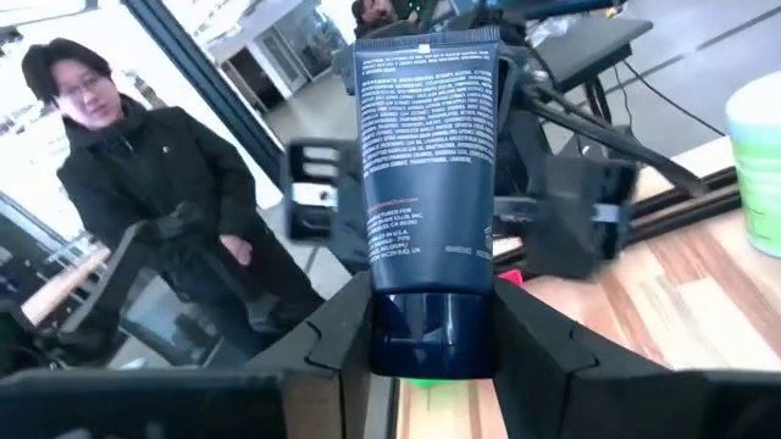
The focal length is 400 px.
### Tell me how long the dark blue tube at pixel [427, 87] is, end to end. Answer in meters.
0.089 meters

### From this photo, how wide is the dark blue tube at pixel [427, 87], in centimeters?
3.2 centimeters

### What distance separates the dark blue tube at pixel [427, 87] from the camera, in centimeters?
10.5 centimeters

